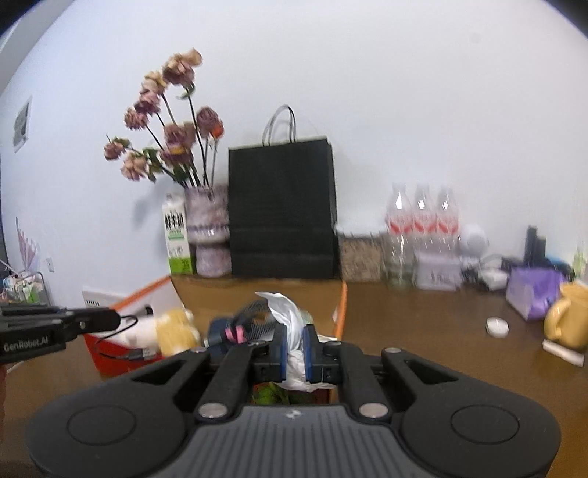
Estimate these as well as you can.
### How far back from the lens is the yellow plush toy at (176, 331)?
Looks like 0.321 m.

### Which one is closer up, the crumpled white tissue at (285, 313) or the spot at (174, 219)?
The crumpled white tissue at (285, 313) is closest.

### What's the distance to the red-orange cardboard box at (344, 302) from the camera position?
Roughly 0.345 m from the viewpoint.

### What's the camera depth reading for the milk carton at (178, 239)?
Roughly 0.720 m from the viewpoint.

### The milk carton at (178, 239) is how far from the yellow plush toy at (176, 331)?
I'd say 0.463 m.

### Checking: how far is the black paper bag at (281, 210) from my camera right now?
Roughly 0.611 m.

### Estimate the camera's range to the spot at (479, 113).
Close to 0.508 m.

